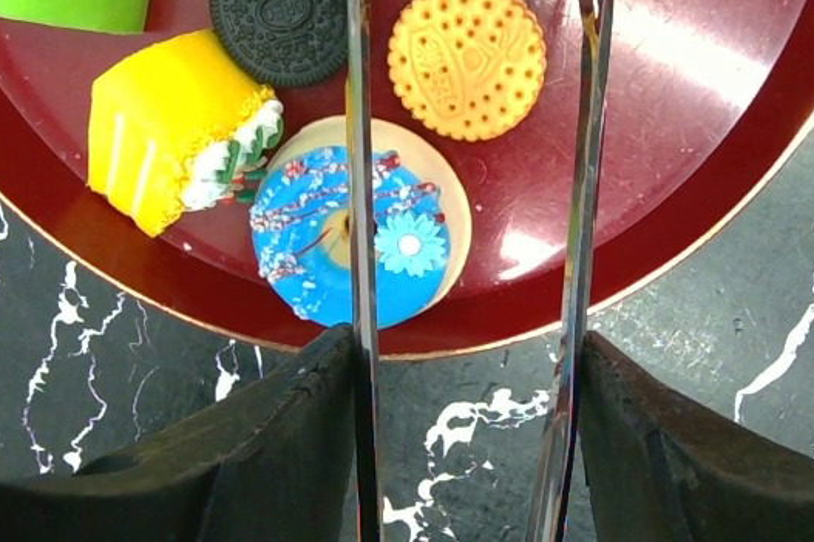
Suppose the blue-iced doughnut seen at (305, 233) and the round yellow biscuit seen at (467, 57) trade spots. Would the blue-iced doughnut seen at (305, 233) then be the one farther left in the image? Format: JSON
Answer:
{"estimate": "no"}
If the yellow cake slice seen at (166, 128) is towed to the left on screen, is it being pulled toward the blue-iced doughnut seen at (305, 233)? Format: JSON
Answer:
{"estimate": "no"}
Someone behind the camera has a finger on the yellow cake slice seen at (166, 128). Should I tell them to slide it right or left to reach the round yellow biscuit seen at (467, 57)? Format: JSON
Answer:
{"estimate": "right"}
